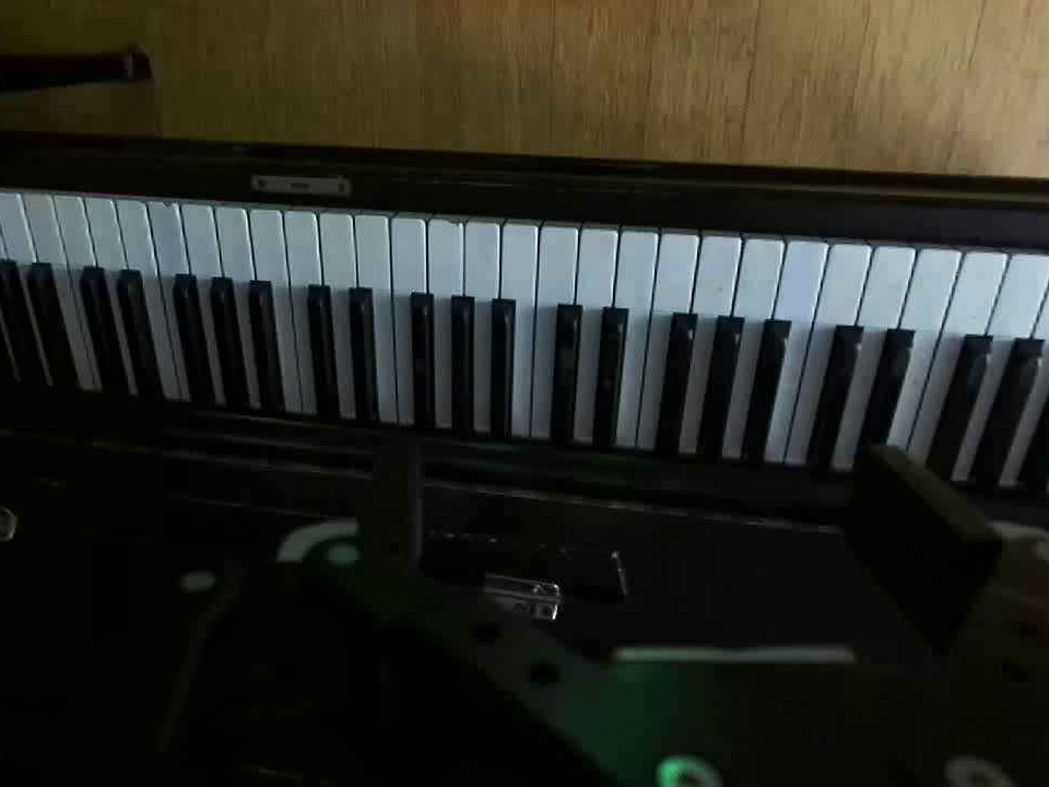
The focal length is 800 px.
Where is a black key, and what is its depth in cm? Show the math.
Pixel: (1024, 362)
Opposite edges: (981, 485), (1032, 339)
Size in the image = √((1032 - 981)² + (485 - 339)²) = 155 px
True size ≈ 9.5 cm
Depth = focal length · true size / size in the image = 800 · 9.5 / 155 = 49.0 cm
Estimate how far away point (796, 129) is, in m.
1.166
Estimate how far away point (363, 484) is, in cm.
52.2
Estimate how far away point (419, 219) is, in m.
0.491
